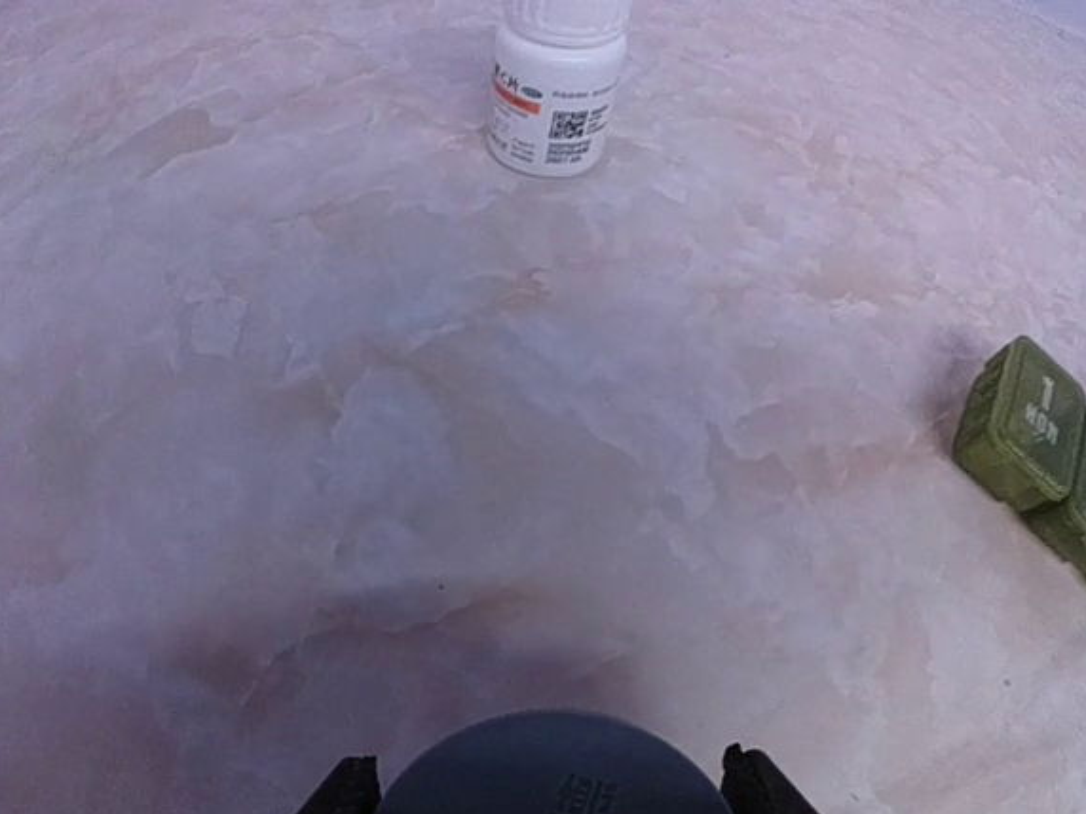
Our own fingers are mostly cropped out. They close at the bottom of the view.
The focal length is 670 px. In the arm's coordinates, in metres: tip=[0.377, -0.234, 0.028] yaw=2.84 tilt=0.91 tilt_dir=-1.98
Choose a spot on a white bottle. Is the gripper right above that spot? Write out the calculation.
White bottle: at (561, 48)
Spot straight below the gripper: (551, 788)
Gap right in the image ≈ 0.002 m
Gap up in the image ≈ 0.147 m
Image right, in the arm's axes = (cos(yaw), sin(yaw)) = (cos(2.84), sin(2.84)) = (-0.955, 0.297)
Image up, in the arm's axes = (-sin(yaw), cos(yaw)) = (-0.297, -0.955)
Move = gap right × image right + gap up × image up = 0.002 × (-0.955, 0.297) + 0.147 × (-0.297, -0.955) = (-0.046, -0.140) m
New position = tip + move = (0.377, -0.234) + (-0.046, -0.140) = (0.331, -0.374) m
Distance to move = √((-0.046)² + (-0.140)²) = 0.147 m
Lined up (within 0.02 m)? 0.147 ≥ 0.02, so no
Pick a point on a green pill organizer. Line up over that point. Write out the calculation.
Green pill organizer: at (1024, 416)
Spot straight below the gripper: (551, 788)
Gap right in the image ≈ 0.115 m
Gap up in the image ≈ 0.068 m
Image right, in the arm's axes = (cos(yaw), sin(yaw)) = (cos(2.84), sin(2.84)) = (-0.955, 0.297)
Image up, in the arm's axes = (-sin(yaw), cos(yaw)) = (-0.297, -0.955)
Move = gap right × image right + gap up × image up = 0.115 × (-0.955, 0.297) + 0.068 × (-0.297, -0.955) = (-0.130, -0.031) m
New position = tip + move = (0.377, -0.234) + (-0.130, -0.031) = (0.247, -0.265) m
Distance to move = √((-0.130)² + (-0.031)²) = 0.134 m
Lined up before the move (within 0.02 m)? 0.134 ≥ 0.02, so no
